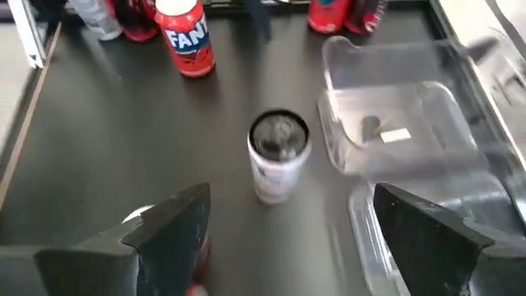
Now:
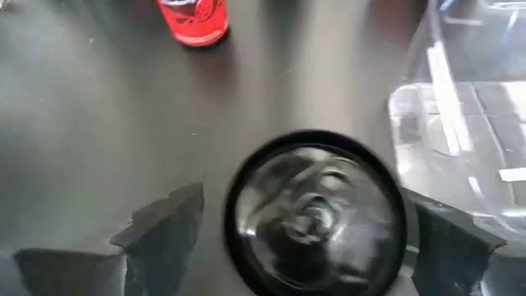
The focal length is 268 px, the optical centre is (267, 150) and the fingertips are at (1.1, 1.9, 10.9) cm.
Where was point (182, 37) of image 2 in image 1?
[185, 72]
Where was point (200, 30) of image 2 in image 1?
[197, 67]
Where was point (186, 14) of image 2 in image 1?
[189, 58]
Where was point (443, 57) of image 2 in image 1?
[329, 77]
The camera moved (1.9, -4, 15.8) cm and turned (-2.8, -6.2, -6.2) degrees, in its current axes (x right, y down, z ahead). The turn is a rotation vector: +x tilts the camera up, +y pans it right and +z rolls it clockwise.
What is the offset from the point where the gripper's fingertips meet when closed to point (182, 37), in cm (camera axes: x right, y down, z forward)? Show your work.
In image 1: (185, 72)
Lens distortion: small
Without the rotation = (185, 72) rotated by (2.8, 6.2, 6.2) degrees = (224, 53)
Disparity in x = 224 - 182 = 42 px
Pixels from centre = 224 - 267 = -43 px
Depth = (focal length * move right - pixels from centre * move ahead) / disparity = (268 * 1.9 - (-43) * 15.8) / 42 = (509.2 - (-679.4)) / 42 = 1188.6 / 42 = 28.3 cm
Right of the camera = (x - centre x) * depth / focal length = (182 - 267) * 28.3 / 268 = -9.0 cm
Down from the camera = (y - centre y) * depth / focal length = (37 - 150) * 28.3 / 268 = -11.9 cm
Offset = (right, down, depth) - fingertips = (-9.0, -11.9, 28.3) - (1.1, 1.9, 10.9) = (-10.1, -13.8, 17.4) cm
Between the fingers? no
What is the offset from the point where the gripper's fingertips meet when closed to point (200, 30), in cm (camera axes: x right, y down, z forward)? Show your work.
In image 1: (197, 67)
Lens distortion: small
Without the rotation = (197, 67) rotated by (2.8, 6.2, 6.2) degrees = (236, 49)
Disparity in x = 236 - 200 = 36 px
Pixels from centre = 236 - 267 = -31 px
Depth = (focal length * move right - pixels from centre * move ahead) / disparity = (268 * 1.9 - (-31) * 15.8) / 36 = (509.2 - (-489.8)) / 36 = 999 / 36 = 27.8 cm
Right of the camera = (x - centre x) * depth / focal length = (200 - 267) * 27.8 / 268 = -7.0 cm
Down from the camera = (y - centre y) * depth / focal length = (30 - 150) * 27.8 / 268 = -12.4 cm
Offset = (right, down, depth) - fingertips = (-7.0, -12.4, 27.8) - (1.1, 1.9, 10.9) = (-8.1, -14.3, 16.9) cm
Between the fingers? no
